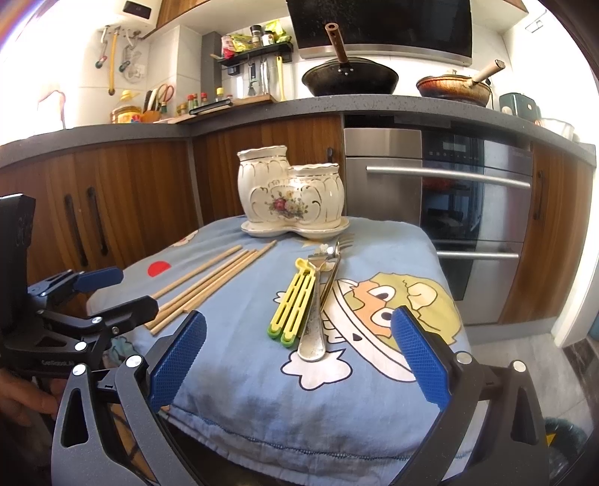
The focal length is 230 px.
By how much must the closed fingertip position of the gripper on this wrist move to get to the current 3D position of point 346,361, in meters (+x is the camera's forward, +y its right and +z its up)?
(0.012, 0.031, -0.042)

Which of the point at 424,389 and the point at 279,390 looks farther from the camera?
the point at 279,390

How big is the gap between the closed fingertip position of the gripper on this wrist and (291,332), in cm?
4.9

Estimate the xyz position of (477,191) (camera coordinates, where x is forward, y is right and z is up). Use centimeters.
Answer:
(47.5, 48.0, 15.0)

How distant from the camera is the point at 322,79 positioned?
62.1 cm

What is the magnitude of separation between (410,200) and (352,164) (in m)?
0.18

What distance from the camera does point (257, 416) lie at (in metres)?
0.11

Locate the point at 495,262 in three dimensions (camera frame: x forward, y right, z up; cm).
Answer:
(50.8, 58.6, -4.5)

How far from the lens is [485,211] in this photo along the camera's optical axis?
48.5 cm

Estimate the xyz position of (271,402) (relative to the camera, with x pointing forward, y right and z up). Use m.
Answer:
(0.116, -0.017, -0.094)

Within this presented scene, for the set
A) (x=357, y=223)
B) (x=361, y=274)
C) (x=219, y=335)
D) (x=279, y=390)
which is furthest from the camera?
(x=357, y=223)

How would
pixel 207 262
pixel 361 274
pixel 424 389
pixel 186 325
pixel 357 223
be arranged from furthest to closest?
pixel 357 223 → pixel 207 262 → pixel 361 274 → pixel 186 325 → pixel 424 389

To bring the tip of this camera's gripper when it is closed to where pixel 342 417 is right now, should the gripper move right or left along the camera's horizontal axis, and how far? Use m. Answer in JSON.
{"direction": "right", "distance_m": 0.023}

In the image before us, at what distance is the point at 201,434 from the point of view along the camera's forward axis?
10.3cm

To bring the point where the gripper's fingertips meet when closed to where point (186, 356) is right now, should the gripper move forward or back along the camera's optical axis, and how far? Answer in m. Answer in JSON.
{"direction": "back", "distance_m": 0.045}

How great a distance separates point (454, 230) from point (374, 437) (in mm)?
609

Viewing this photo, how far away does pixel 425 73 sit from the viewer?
30.63 inches

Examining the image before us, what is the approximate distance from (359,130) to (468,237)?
426mm

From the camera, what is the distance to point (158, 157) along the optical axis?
520mm

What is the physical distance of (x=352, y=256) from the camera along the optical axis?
0.996 feet

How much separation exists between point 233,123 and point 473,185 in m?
0.68

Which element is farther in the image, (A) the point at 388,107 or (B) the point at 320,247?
(A) the point at 388,107

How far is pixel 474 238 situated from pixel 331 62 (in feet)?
2.27

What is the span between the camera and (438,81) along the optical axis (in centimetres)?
54.3

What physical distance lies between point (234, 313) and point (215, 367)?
65 millimetres

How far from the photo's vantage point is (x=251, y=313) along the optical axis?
0.657 feet
